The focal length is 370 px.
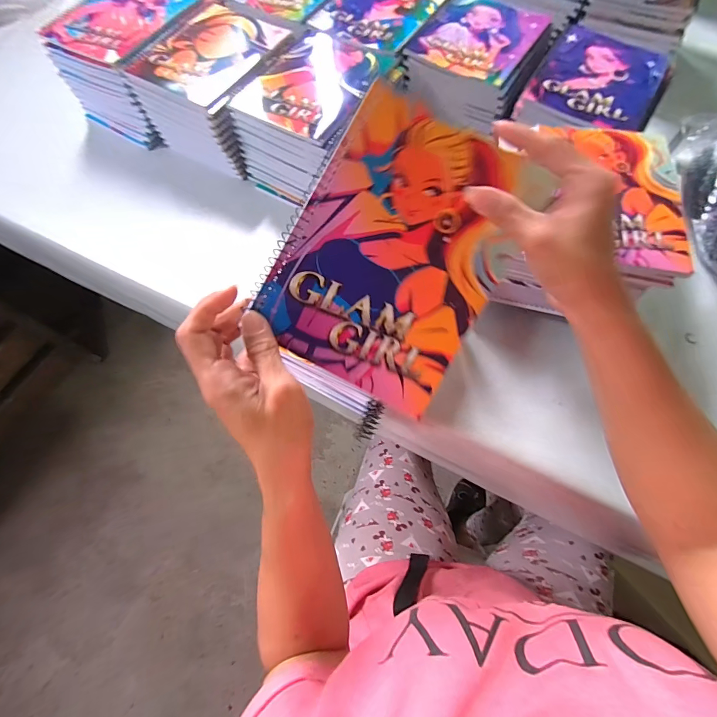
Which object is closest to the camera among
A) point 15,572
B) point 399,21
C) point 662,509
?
point 662,509

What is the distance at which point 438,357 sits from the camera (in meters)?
0.276

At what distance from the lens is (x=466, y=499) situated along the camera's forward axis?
3.055 ft

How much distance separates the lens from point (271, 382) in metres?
0.226

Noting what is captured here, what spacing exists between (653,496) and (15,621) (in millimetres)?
1497

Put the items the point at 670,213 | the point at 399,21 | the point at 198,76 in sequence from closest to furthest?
the point at 670,213 → the point at 198,76 → the point at 399,21

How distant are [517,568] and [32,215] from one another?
847 millimetres

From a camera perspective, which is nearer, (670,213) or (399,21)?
(670,213)

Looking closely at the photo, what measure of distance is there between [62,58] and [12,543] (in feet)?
4.226

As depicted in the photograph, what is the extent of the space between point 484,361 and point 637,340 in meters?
0.214

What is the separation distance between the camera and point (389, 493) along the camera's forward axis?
1.799ft

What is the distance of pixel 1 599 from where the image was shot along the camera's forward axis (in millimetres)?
1024

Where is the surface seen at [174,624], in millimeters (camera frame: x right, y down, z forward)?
(-497, 717, 987)

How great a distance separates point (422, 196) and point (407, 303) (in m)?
0.076

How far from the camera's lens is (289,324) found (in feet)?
0.827

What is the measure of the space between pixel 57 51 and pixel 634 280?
2.644 feet

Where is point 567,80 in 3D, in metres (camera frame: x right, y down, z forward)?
(0.277, -0.368, 0.484)

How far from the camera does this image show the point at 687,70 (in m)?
0.669

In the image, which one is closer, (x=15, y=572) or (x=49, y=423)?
(x=15, y=572)

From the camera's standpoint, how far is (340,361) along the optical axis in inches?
10.34

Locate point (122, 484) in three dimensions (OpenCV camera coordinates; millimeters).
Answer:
(-783, 417, 1210)

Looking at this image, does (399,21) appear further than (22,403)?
No

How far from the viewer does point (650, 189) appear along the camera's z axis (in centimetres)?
39.7
